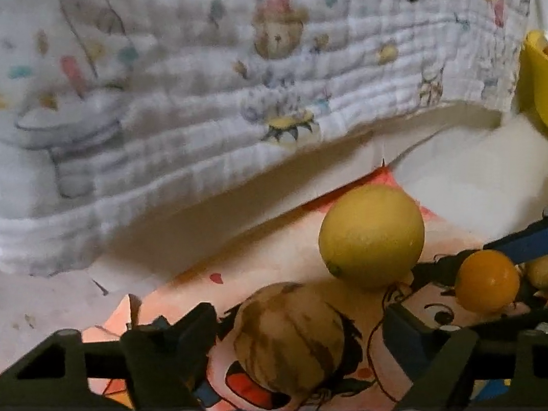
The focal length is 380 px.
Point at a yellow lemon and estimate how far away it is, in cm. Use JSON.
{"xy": [371, 235], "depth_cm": 18.7}
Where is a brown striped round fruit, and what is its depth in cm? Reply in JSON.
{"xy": [288, 337], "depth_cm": 14.3}
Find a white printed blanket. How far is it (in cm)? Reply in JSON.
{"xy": [204, 33], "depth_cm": 12.5}
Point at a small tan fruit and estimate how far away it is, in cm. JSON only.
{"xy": [547, 268], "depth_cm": 18.0}
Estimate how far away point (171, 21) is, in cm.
11.1
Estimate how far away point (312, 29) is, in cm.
16.5
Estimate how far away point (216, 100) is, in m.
0.137
